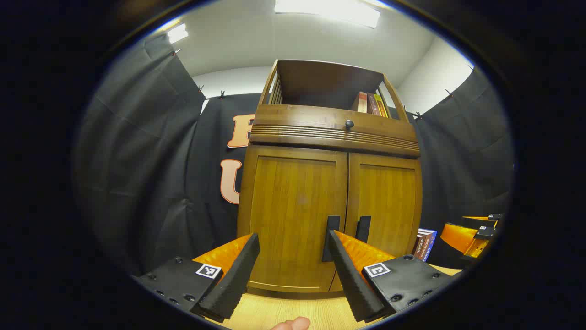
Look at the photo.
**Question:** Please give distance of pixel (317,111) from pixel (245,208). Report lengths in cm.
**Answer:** 40.2cm

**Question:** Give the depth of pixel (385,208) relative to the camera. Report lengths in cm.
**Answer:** 35.7cm

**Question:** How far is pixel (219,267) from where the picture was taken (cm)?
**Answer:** 6.4cm

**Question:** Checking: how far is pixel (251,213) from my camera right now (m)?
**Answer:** 0.361m

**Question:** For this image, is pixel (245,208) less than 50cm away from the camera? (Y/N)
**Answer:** Y

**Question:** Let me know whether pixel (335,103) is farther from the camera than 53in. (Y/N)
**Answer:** N

